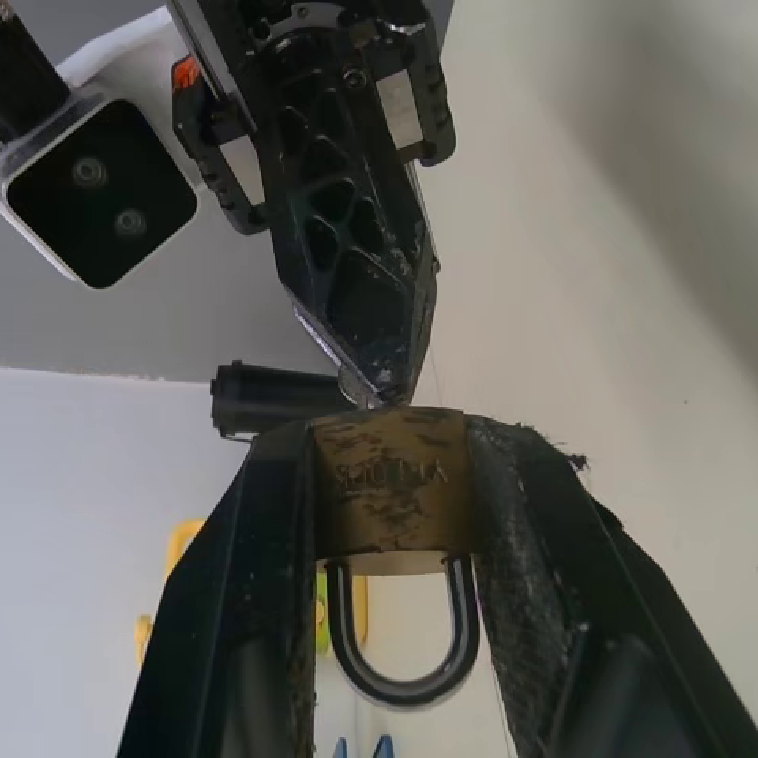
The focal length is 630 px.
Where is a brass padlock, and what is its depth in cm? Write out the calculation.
Pixel: (394, 506)
Opposite edges: (394, 409), (402, 706)
Span in pixels = sqrt((402 - 394)^2 + (706 - 409)^2) = 297 px
True span ≈ 4.3 cm
Distance = focal length * true span / span in pixels = 630 * 4.3 / 297 = 9.1 cm
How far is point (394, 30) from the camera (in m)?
0.123
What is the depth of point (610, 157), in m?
0.255
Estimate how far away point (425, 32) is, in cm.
12.3
